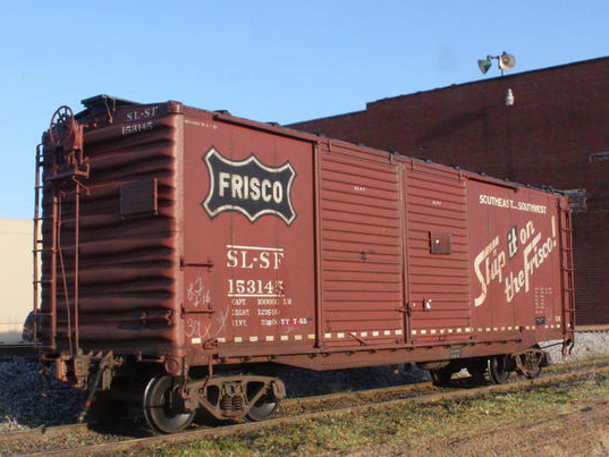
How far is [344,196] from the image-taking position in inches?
417

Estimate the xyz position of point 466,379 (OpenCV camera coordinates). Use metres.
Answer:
(3.49, 3.25, 15.34)

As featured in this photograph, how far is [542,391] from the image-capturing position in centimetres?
1268

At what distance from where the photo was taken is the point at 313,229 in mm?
10082

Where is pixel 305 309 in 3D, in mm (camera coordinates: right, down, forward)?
(15, 1108, 9768)

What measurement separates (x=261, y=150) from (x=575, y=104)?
2312 cm

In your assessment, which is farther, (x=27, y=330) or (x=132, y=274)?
(x=27, y=330)

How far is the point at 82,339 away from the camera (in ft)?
29.9

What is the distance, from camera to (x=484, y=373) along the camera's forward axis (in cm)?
1459

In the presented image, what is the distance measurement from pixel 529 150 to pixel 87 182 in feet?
80.2

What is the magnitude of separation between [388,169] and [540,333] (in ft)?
18.7

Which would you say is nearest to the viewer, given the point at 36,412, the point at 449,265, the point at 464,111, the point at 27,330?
the point at 36,412

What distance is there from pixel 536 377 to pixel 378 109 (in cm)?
2181

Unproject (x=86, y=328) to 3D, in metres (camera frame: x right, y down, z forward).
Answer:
(-2.79, 1.28, 9.05)

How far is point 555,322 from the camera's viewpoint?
1535cm

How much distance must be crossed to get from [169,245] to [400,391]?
6451mm

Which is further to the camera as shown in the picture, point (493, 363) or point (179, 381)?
point (493, 363)

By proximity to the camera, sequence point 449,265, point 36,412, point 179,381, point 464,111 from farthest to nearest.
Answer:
point 464,111 > point 449,265 > point 36,412 > point 179,381

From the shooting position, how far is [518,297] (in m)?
14.3

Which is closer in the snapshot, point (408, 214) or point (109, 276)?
point (109, 276)

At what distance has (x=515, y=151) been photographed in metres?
30.7

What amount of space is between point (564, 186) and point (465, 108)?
5792mm

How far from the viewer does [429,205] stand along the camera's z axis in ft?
40.0
